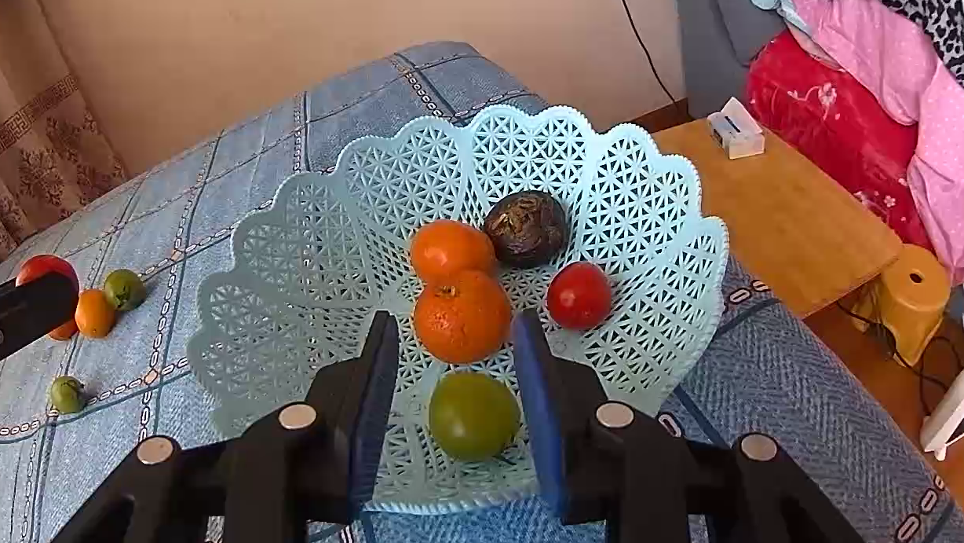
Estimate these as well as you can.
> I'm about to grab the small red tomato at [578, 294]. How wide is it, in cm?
I'd put it at 3 cm.
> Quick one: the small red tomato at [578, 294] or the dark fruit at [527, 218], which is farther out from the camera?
The dark fruit, by depth.
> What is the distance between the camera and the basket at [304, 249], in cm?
The camera is 24 cm from the basket at [304, 249].
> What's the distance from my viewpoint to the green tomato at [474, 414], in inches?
About 5 in.
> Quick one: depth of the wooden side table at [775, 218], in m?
Its depth is about 0.76 m.
